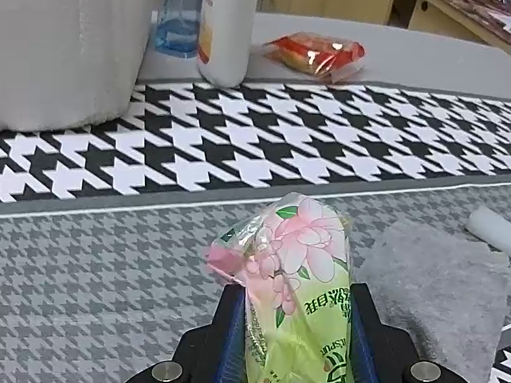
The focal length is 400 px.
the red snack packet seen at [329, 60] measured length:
8.9 cm.
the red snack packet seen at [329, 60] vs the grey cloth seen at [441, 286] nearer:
The grey cloth.
